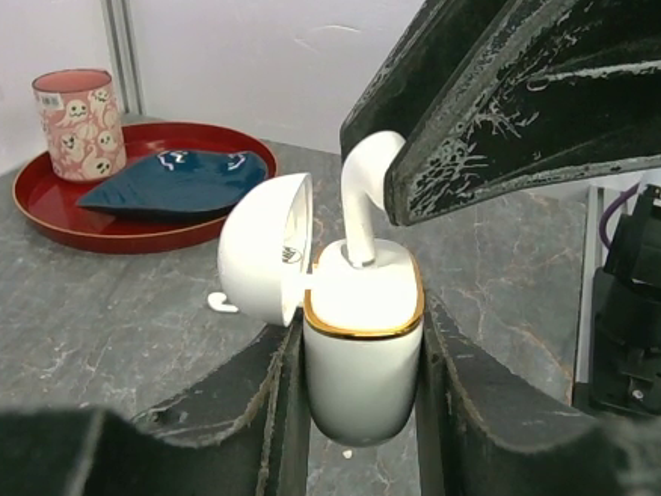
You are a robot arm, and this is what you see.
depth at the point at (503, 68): 108 mm
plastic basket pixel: Plastic basket not found
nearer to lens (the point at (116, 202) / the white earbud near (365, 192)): The white earbud near (365, 192)
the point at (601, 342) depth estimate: 504 mm
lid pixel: (258, 244)
